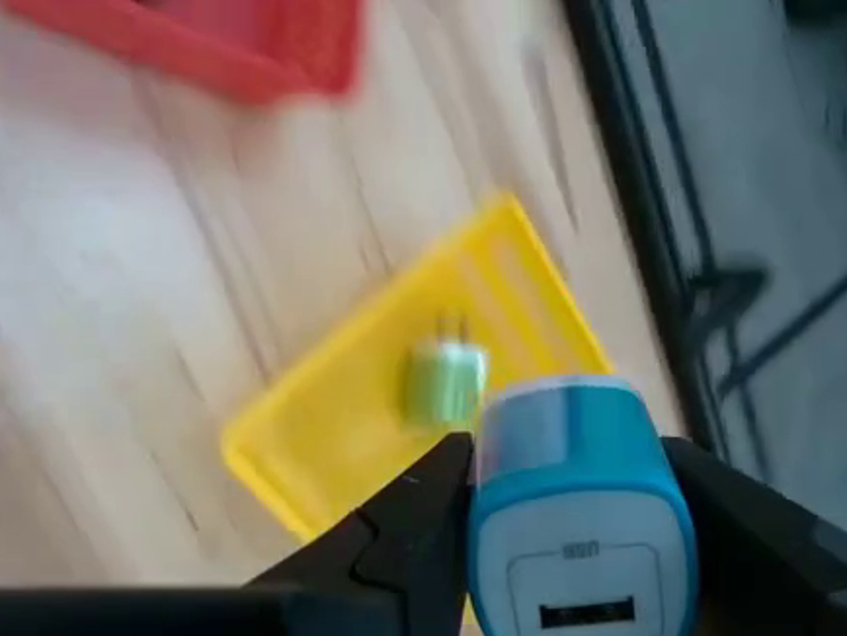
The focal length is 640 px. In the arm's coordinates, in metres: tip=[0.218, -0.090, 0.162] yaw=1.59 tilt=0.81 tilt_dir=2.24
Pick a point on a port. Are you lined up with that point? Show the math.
Port: pixel (598, 613)
Spot straight below the gripper: (246, 433)
Error right in the picture ≈ -0.015 m (measured parallel to the ground, though from here the point appears right of the landing spot)
Error up in the picture ≈ -0.018 m
Picture right, in the arm's axes = (cos(yaw), sin(yaw)) = (cos(1.59), sin(1.59)) = (-0.019, 1.000)
Picture up, in the arm's axes = (-sin(yaw), cos(yaw)) = (-1.000, -0.019)
Move = error right × picture right + error up × picture up = -0.015 × (-0.019, 1.000) + (-0.018) × (-1.000, -0.019) = (0.018, -0.015) m
Goal = tip + move = (0.218, -0.090) + (0.018, -0.015) = (0.236, -0.105) m
Distance to move = √(0.018² + (-0.015)²) = 0.023 m
Lined up (within 0.02 m)? 0.023 ≥ 0.02, so no
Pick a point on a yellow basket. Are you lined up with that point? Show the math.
Yellow basket: pixel (321, 441)
Spot straight below the gripper: (246, 433)
Error right in the picture ≈ 0.032 m
Error up in the picture ≈ -0.005 m
Picture right, in the arm's axes = (cos(yaw), sin(yaw)) = (cos(1.59), sin(1.59)) = (-0.019, 1.000)
Picture up, in the arm's axes = (-sin(yaw), cos(yaw)) = (-1.000, -0.019)
Move = error right × picture right + error up × picture up = 0.032 × (-0.019, 1.000) + (-0.005) × (-1.000, -0.019) = (0.004, 0.032) m
Goal = tip + move = (0.218, -0.090) + (0.004, 0.032) = (0.222, -0.058) m
Distance to move = √(0.004² + 0.032²) = 0.032 m
Lined up (within 0.02 m)? 0.032 ≥ 0.02, so no
